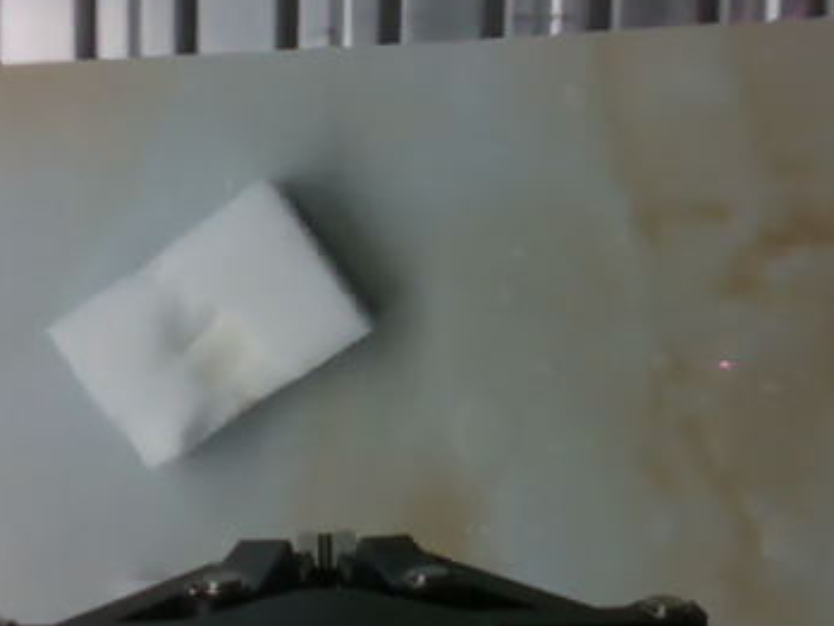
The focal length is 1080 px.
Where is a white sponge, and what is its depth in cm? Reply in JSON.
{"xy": [232, 314], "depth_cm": 39.8}
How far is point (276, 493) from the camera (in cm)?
42.7
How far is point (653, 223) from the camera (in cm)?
41.3
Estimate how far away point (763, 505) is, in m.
0.42
